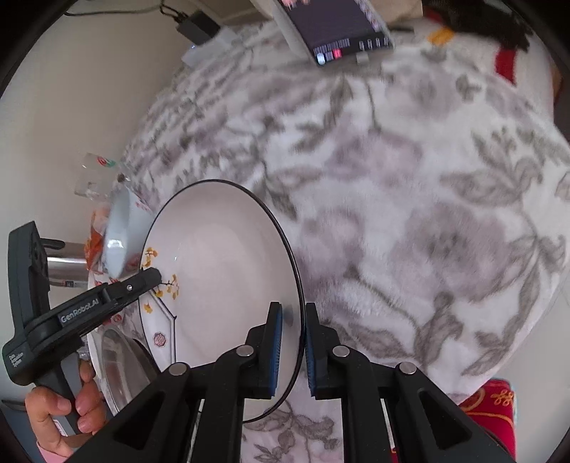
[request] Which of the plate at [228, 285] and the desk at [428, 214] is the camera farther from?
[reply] the plate
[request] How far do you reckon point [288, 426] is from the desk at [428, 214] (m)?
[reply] 0.186 meters
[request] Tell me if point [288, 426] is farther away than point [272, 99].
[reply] no
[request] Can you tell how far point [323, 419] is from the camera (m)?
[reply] 0.125 meters
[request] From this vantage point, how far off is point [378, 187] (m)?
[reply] 0.123 meters
